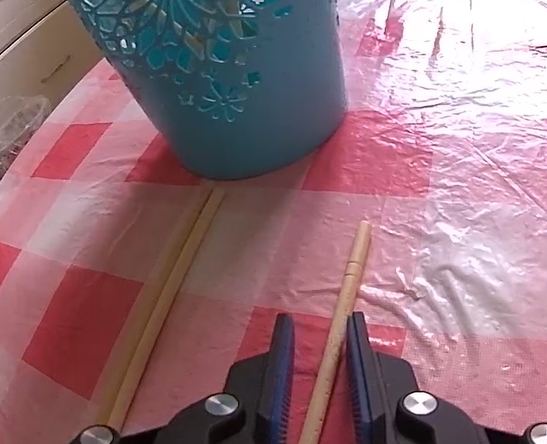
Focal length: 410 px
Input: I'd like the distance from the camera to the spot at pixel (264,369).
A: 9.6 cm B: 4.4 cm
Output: A
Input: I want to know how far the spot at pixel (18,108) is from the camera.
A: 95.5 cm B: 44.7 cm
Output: A
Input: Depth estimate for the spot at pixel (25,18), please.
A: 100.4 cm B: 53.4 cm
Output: A
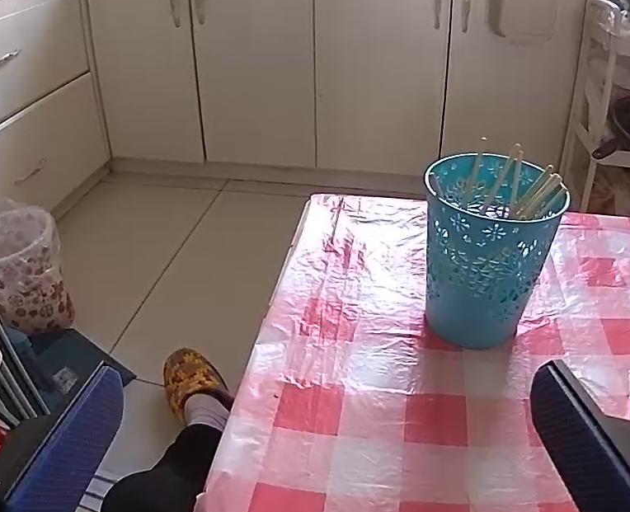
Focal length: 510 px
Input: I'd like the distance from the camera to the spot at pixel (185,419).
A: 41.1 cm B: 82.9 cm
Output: B
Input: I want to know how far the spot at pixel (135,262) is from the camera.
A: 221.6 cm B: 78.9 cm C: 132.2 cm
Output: C
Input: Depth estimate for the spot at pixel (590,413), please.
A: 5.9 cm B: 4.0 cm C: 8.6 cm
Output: C
